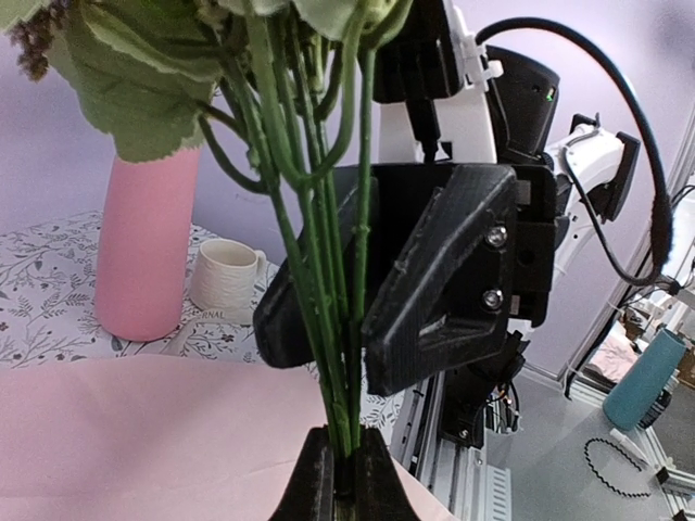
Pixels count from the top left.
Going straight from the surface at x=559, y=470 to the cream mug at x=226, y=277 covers 0.57 m.
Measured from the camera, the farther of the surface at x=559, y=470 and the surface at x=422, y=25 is the surface at x=559, y=470.
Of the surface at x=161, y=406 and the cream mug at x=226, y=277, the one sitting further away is the cream mug at x=226, y=277.
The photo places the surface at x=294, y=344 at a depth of 0.09 m.
